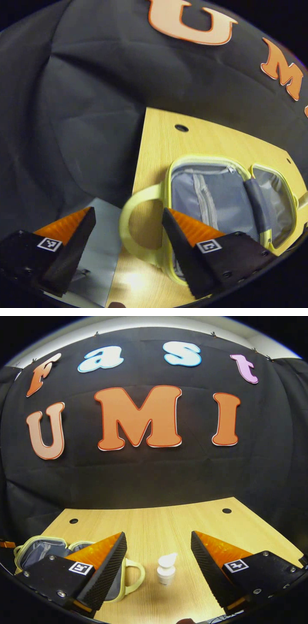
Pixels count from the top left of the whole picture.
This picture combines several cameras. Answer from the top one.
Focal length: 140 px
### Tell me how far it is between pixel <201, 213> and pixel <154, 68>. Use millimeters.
542 millimeters.

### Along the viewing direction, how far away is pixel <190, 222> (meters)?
0.116 meters.

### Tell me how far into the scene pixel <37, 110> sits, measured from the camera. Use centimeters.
34.7 centimeters.

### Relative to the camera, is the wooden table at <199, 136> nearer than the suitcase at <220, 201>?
Nope.

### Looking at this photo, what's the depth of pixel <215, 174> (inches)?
12.2 inches.

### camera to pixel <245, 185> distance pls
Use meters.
0.297 meters.

